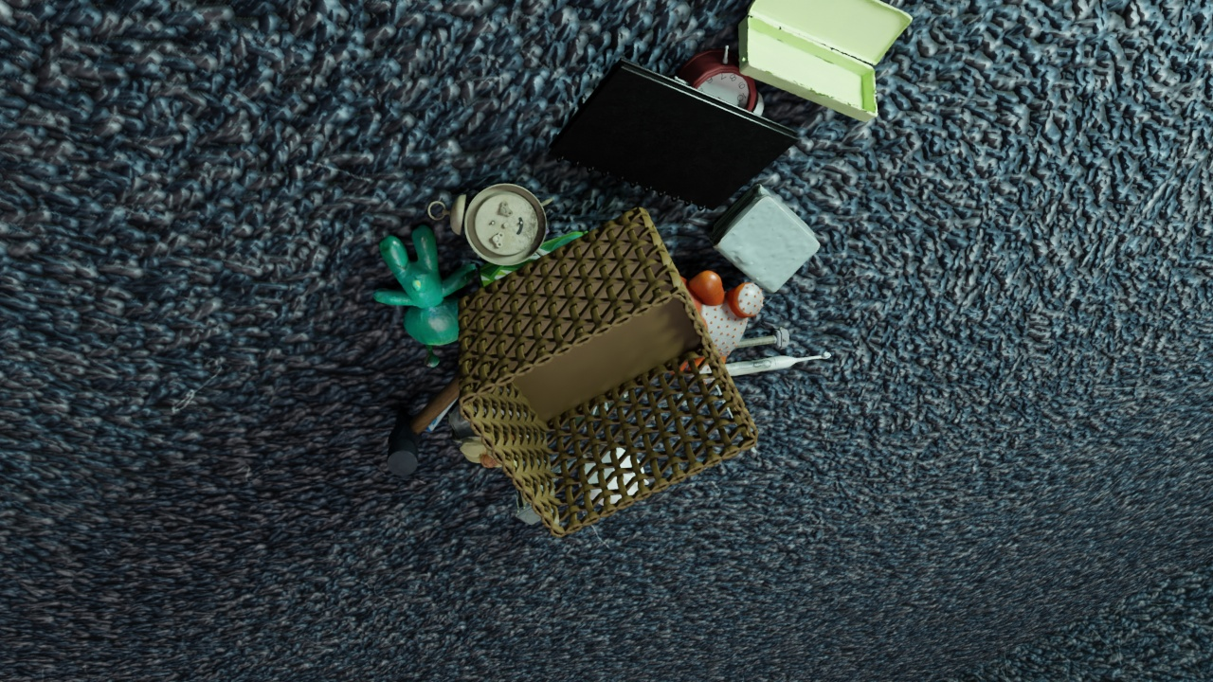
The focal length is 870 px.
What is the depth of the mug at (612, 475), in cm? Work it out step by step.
Edge pixels: (588, 496), (642, 469)
Actual size: about 9.7 cm
Apparent size = sqrt((642 - 588)^2 + (496 - 469)^2) = 60 px
Depth = focal length * actual size / apparent size = 870 * 9.7 / 60 = 140.7 cm
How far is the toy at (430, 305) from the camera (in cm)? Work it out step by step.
Edge pixels: (420, 225), (433, 366)
Actual size: about 17.5 cm
Apparent size = sqrt((433 - 420)^2 + (366 - 225)^2) = 142 px
Depth = focal length * actual size / apparent size = 870 * 17.5 / 142 = 107.2 cm
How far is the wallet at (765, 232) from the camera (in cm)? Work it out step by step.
Edge pixels: (731, 205), (795, 272)
Actual size: about 12.0 cm
Apparent size = sqrt((795 - 731)^2 + (272 - 205)^2) = 93 px
Depth = focal length * actual size / apparent size = 870 * 12.0 / 93 = 112.3 cm
